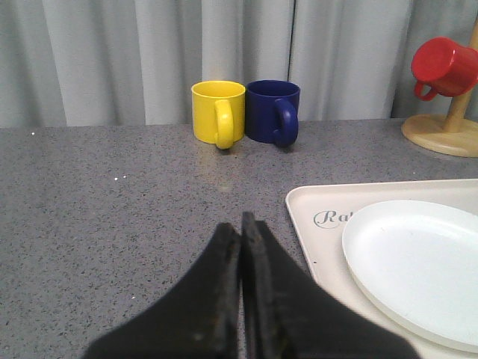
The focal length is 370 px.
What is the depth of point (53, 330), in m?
0.299
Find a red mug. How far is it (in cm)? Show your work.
Pixel: (444, 65)
Opposite edges: (441, 36), (449, 96)
Apparent size = √((449 − 441)² + (96 − 36)²) = 61 px
True size ≈ 8.7 cm
Depth = focal length × true size / apparent size = 370 × 8.7 / 61 = 52.8 cm
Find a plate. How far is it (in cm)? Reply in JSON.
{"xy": [411, 250], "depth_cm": 38.0}
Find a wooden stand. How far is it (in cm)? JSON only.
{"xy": [450, 134], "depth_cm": 61.2}
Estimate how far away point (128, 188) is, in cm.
48.2
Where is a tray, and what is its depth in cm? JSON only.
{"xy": [321, 209], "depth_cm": 44.2}
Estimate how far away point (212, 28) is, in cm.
58.7
